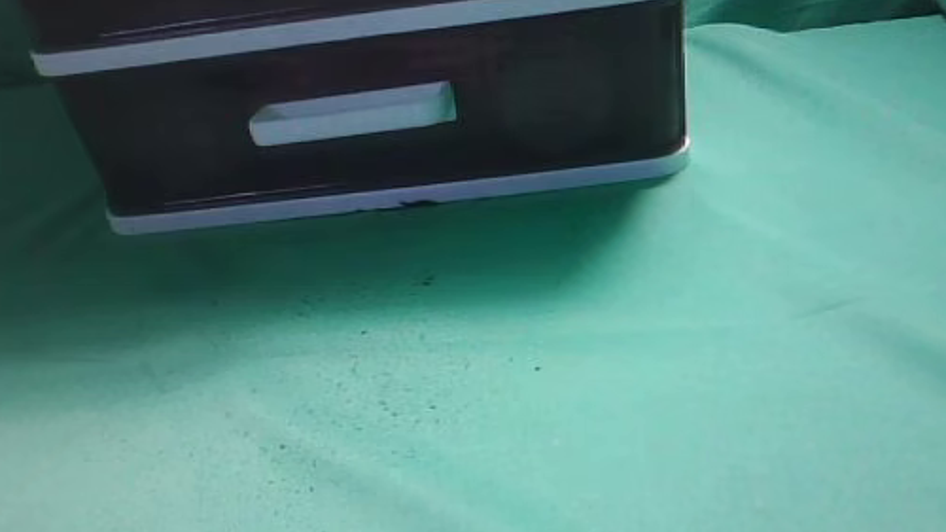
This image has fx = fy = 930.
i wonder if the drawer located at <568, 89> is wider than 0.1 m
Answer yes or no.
no
